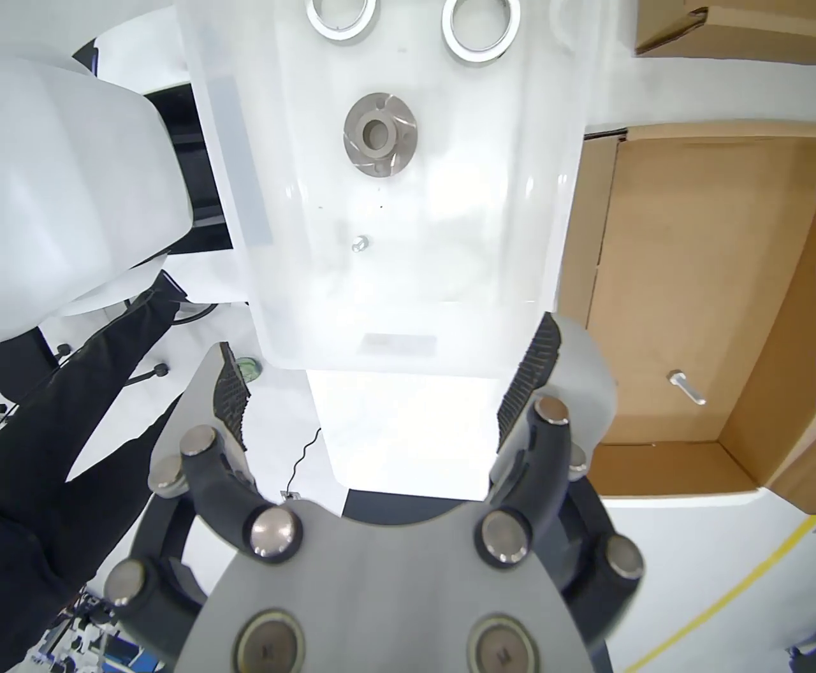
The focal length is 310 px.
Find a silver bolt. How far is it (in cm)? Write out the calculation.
Position in the image: (687, 387)
Endpoints: (670, 371), (704, 405)
Size in pixels = √((704 − 670)² + (405 − 371)²) = 48 px
True size ≈ 3.9 cm
Distance = focal length × true size / size in pixels = 310 × 3.9 / 48 = 25.2 cm
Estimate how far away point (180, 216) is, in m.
0.319
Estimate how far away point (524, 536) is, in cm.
5.5
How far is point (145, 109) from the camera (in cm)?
27.2
